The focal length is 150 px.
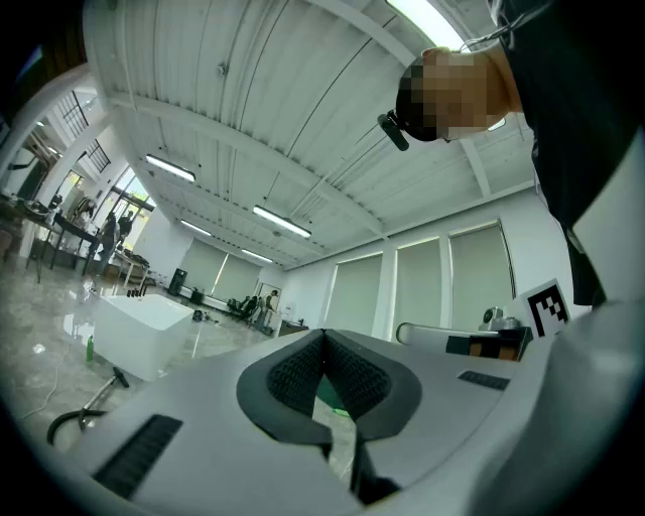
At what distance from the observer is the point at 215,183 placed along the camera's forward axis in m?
2.55

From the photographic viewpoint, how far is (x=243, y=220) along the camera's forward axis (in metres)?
3.84

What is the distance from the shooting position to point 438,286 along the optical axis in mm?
1782

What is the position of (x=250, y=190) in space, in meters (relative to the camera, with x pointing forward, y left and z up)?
(2.614, 1.349, 1.256)

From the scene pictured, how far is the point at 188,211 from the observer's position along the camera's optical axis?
3981mm

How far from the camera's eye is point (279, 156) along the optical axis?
5.753ft

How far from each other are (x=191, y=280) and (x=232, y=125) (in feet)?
18.34

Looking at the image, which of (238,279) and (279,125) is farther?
(238,279)

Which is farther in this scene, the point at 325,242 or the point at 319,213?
the point at 325,242

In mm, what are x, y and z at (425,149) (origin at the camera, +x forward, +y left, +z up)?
(1272, -1131, 1173)

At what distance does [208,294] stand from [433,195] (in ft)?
22.93

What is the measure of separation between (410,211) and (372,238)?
0.88 meters

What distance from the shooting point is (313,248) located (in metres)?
4.05

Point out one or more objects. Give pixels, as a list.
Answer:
- white tub [132,333]

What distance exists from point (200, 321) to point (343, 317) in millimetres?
3619

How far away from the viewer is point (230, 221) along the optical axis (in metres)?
4.04

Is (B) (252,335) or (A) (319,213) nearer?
(A) (319,213)

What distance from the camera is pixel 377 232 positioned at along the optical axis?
260.7 cm
